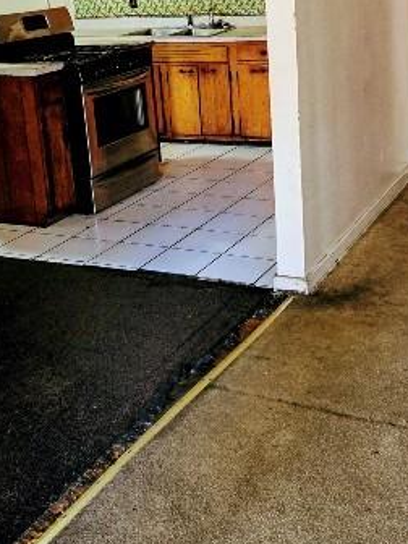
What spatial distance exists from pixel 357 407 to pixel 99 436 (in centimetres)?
85

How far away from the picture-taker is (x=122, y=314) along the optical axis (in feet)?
11.8

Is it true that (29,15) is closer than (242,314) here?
No

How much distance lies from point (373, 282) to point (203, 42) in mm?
3011

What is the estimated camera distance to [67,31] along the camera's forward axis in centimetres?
539

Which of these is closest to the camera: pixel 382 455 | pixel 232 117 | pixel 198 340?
pixel 382 455

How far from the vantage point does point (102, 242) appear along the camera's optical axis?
14.7ft

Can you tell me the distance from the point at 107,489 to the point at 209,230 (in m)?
2.18

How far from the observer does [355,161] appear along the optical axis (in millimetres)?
4112

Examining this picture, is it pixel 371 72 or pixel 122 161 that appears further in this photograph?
pixel 122 161

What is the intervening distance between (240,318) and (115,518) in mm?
1248

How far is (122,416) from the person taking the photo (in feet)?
9.46

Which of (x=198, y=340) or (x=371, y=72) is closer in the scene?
(x=198, y=340)

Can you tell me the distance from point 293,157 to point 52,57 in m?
2.17

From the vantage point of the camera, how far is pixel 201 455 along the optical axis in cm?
264

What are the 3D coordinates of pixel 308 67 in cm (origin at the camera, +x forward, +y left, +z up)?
(336, -44, 87)

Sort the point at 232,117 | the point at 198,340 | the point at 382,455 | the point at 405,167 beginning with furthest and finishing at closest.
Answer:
1. the point at 232,117
2. the point at 405,167
3. the point at 198,340
4. the point at 382,455

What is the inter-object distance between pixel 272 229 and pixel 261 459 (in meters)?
2.02

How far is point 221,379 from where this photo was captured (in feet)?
10.00

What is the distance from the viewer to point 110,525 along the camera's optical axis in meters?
2.38

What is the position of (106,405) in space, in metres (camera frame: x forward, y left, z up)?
(2.96, 0.34, -0.45)

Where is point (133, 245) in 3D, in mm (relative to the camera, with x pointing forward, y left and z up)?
(4379, 372, 149)

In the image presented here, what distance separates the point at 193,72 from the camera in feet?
20.2
